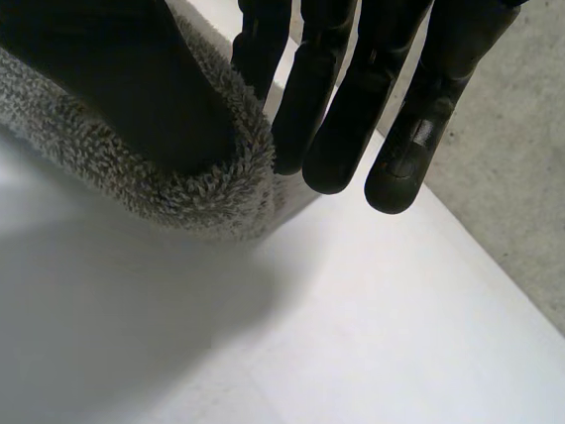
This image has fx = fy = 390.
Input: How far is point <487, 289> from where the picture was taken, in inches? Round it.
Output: approx. 21 inches
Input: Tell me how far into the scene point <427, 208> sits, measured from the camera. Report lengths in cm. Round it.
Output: approx. 56 centimetres
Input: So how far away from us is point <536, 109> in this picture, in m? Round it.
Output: approx. 0.54 metres
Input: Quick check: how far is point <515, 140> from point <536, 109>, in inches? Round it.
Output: approx. 2 inches
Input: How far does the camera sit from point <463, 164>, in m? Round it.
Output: approx. 0.60 metres
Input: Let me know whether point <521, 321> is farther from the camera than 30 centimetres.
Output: yep
